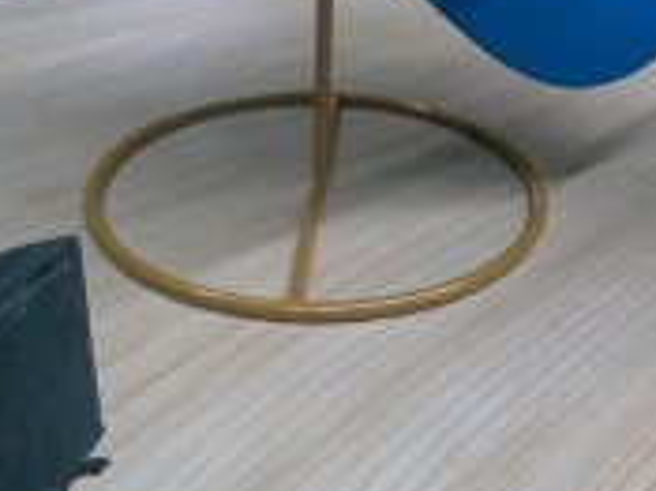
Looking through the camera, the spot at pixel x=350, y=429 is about 19.5 cm away.
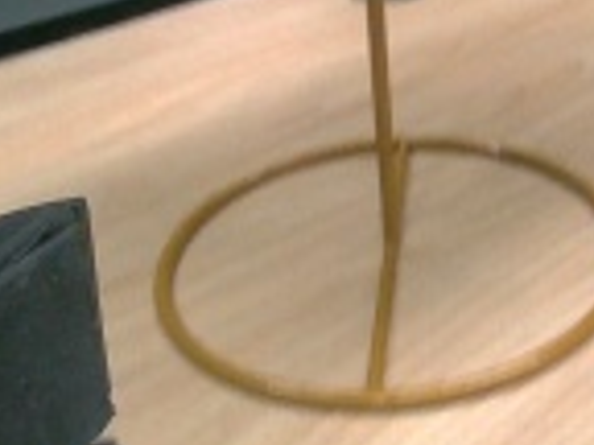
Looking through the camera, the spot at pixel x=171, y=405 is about 26.1 cm away.
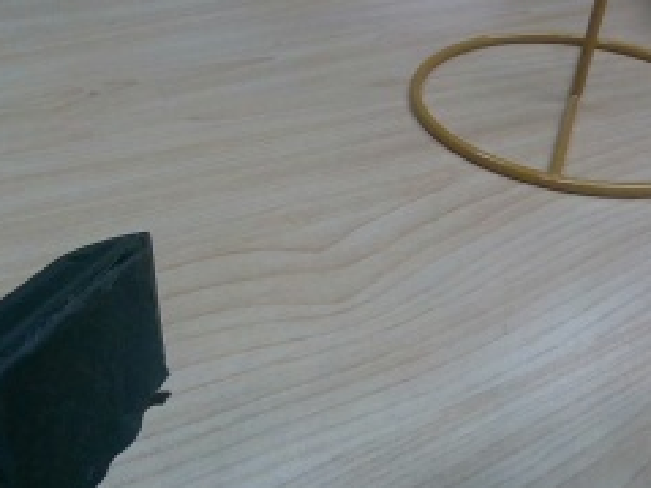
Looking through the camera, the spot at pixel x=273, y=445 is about 14.8 cm away.
